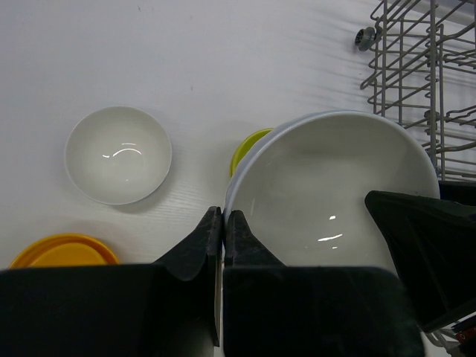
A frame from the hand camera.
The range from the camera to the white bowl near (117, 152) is 37.5 centimetres.
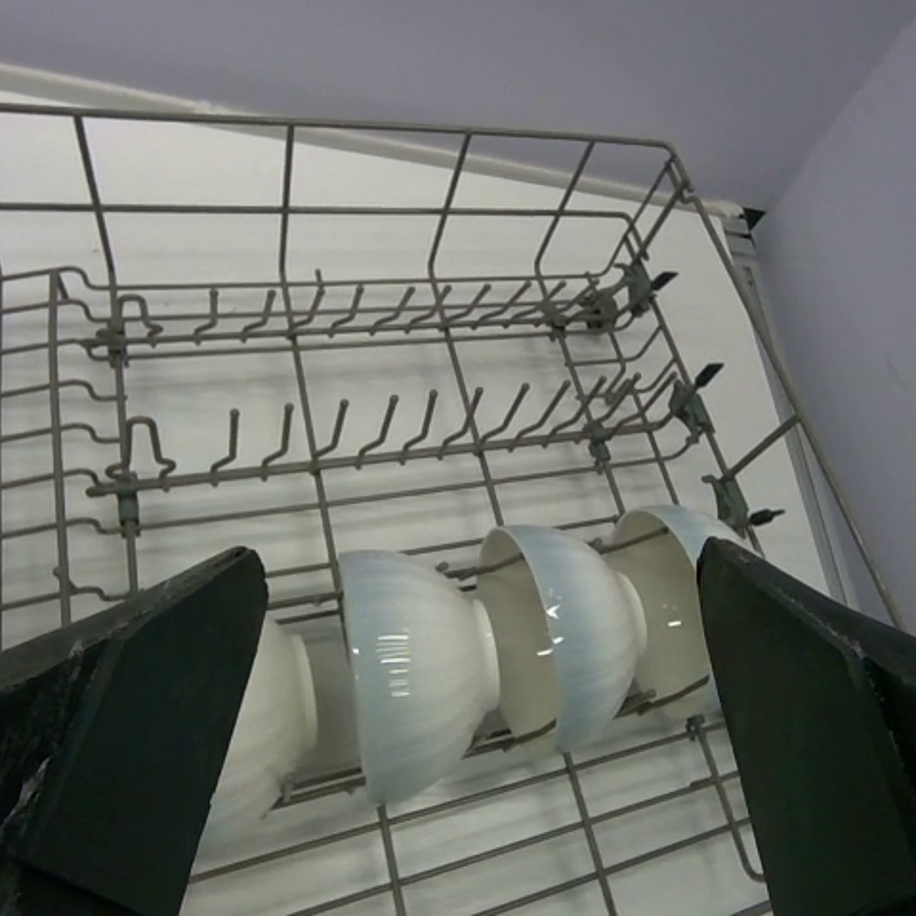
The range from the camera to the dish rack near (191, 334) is 50.6 centimetres.
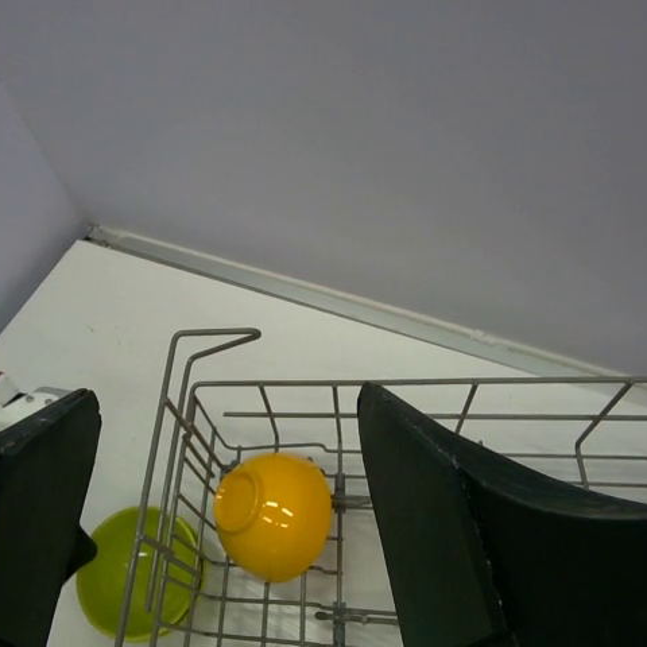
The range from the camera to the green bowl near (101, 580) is 49.0 centimetres.
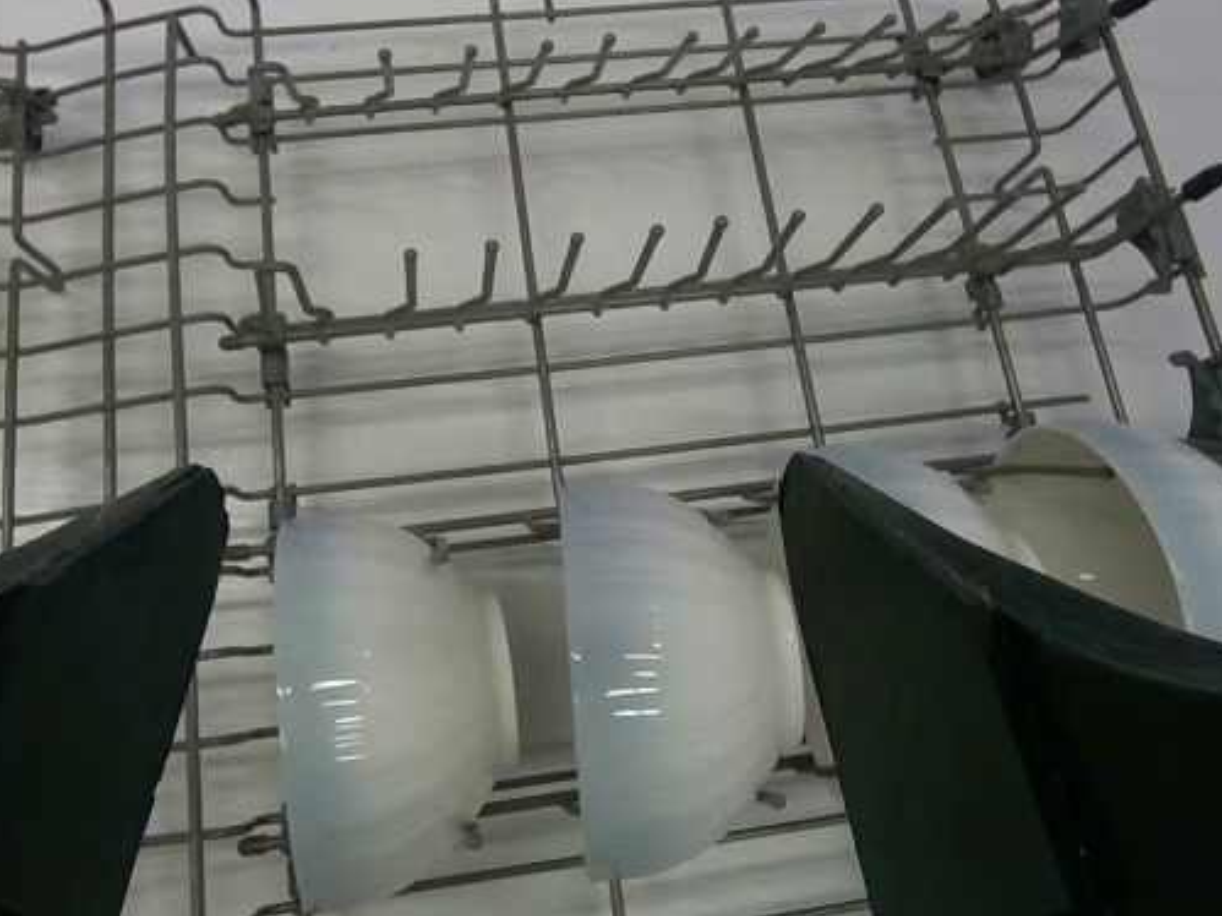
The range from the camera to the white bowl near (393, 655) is 25.9 centimetres.
